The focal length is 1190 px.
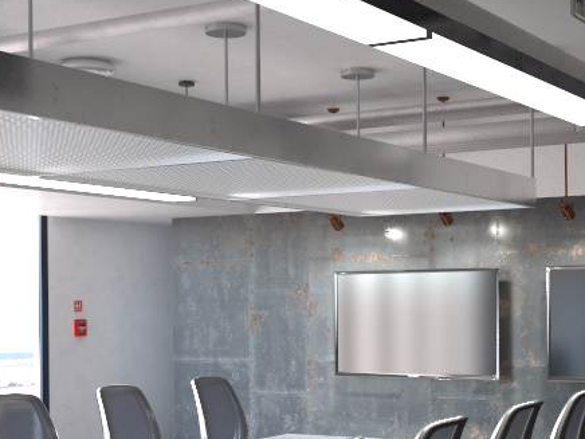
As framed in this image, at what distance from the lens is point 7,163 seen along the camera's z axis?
18.1 ft

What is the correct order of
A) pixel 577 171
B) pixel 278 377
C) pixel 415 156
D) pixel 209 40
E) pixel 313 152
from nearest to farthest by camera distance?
pixel 313 152, pixel 415 156, pixel 209 40, pixel 577 171, pixel 278 377

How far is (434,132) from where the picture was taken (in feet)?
28.1

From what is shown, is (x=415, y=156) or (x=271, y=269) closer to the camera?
(x=415, y=156)

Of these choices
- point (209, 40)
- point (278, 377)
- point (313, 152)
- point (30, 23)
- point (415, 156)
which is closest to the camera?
point (313, 152)

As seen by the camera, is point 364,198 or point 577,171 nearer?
point 364,198

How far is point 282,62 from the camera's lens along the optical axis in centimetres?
843

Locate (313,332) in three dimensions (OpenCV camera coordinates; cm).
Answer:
(20, 106, 1112)

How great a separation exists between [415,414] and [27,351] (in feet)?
12.5

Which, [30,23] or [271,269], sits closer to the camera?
[30,23]

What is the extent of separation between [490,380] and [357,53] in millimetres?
3449

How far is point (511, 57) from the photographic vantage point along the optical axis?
4.14m

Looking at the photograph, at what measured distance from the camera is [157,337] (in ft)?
43.2

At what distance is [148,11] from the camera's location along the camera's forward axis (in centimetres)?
699

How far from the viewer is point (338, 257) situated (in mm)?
11017

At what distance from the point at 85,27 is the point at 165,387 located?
7235 millimetres

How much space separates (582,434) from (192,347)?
5635 millimetres

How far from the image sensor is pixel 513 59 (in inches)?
163

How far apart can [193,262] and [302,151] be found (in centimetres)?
657

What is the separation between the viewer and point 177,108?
15.5ft

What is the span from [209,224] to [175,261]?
0.56 meters

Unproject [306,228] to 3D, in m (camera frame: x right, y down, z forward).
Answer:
(0.14, 0.09, 11.22)

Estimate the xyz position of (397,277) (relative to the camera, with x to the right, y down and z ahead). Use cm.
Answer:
(94, 51, 1053)
